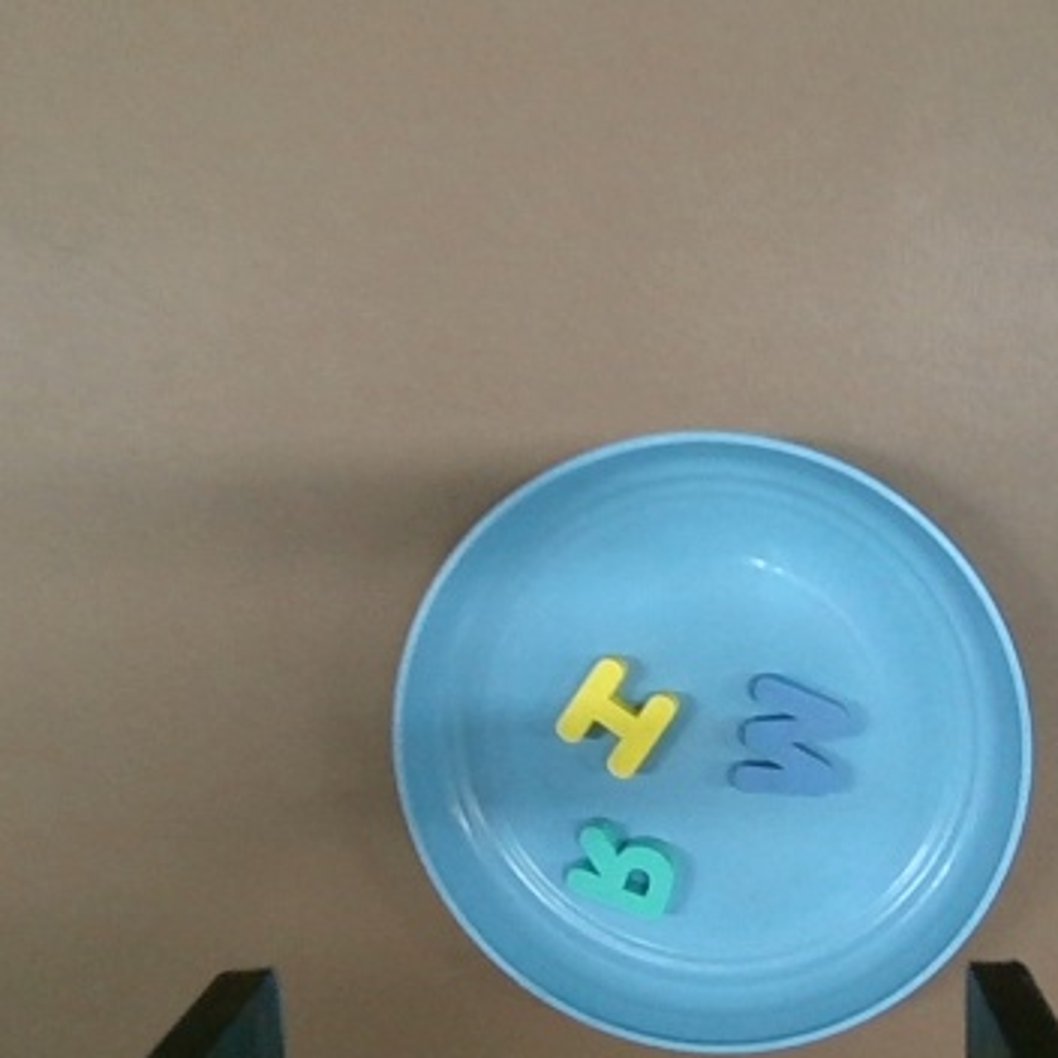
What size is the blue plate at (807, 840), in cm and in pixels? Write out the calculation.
True size ≈ 19.6 cm
Edge pixels: (395, 742), (1029, 742)
Apparent size = 1029 − 395 = 634 px
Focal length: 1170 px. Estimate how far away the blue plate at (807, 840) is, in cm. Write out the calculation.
Distance = focal length × true size ÷ apparent size = 1170 × 19.6 ÷ 634 = 36.2 cm
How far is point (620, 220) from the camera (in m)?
0.36
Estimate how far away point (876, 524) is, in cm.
35.4
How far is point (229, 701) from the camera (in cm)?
39.9
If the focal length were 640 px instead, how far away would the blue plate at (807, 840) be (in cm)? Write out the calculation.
Distance = focal length × true size ÷ apparent size = 640 × 19.6 ÷ 634 = 19.8 cm
